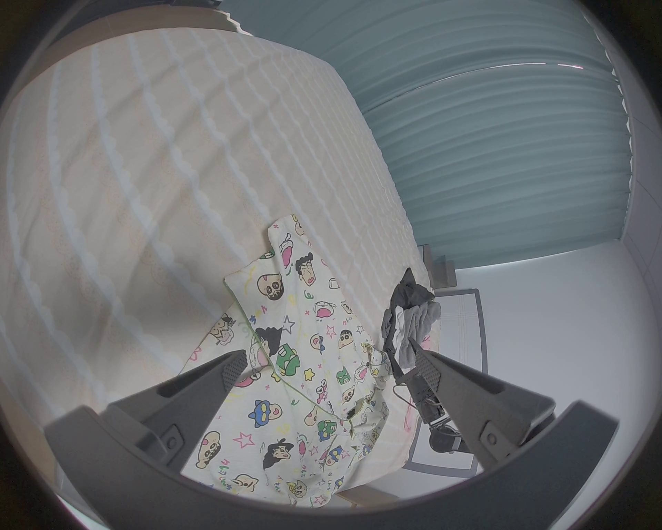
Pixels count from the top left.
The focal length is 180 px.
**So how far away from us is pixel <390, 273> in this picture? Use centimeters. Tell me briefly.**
That's 68.7 cm.

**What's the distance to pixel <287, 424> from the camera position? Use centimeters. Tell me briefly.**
Somewhere near 22.1 cm.

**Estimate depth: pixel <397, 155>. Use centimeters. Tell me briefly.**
The depth is 113.3 cm.

